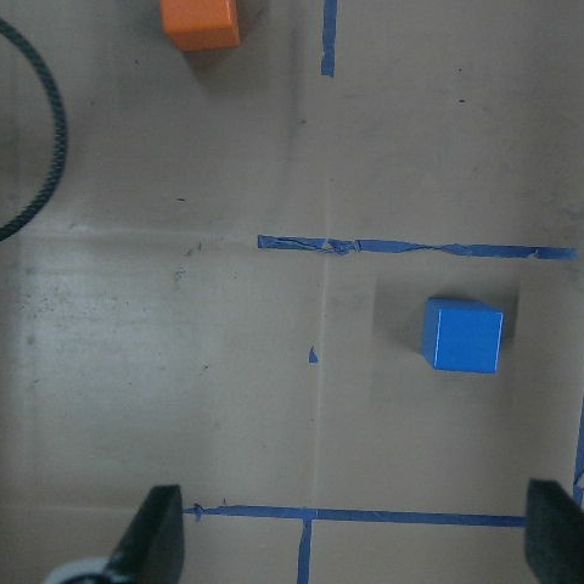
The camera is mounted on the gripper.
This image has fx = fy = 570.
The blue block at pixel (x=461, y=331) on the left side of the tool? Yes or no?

No.

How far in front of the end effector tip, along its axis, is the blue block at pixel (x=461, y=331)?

0.271 m.

